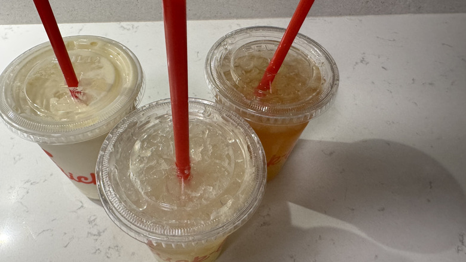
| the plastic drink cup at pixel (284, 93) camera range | 0.341 metres |
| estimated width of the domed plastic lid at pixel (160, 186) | 0.103 metres |
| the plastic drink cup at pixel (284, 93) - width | 0.086 metres |
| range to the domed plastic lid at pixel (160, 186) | 0.298 metres |
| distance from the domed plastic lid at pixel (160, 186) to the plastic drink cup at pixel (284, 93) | 0.109 metres |
